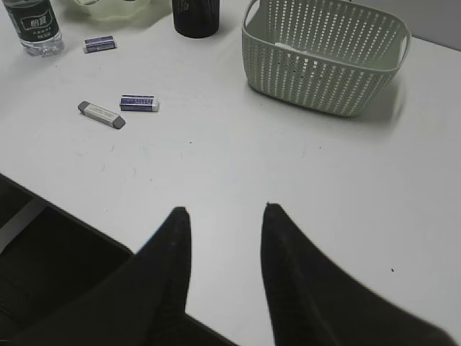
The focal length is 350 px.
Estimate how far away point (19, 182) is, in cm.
39.9
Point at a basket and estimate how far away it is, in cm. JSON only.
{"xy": [289, 39], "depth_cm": 56.3}
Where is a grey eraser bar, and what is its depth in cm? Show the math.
Pixel: (106, 117)
Opposite edges: (78, 105), (124, 124)
Apparent span = √((124 - 78)² + (124 - 105)²) = 50 px
Actual span ≈ 6.7 cm
Depth = focal length · actual span / apparent span = 350 · 6.7 / 50 = 46.9 cm
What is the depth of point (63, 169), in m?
0.41
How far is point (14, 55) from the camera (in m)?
0.54
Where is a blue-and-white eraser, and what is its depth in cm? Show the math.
Pixel: (99, 43)
Opposite edges: (82, 47), (114, 41)
Apparent span = √((114 - 82)² + (47 - 41)²) = 33 px
Actual span ≈ 4.8 cm
Depth = focal length · actual span / apparent span = 350 · 4.8 / 33 = 50.9 cm
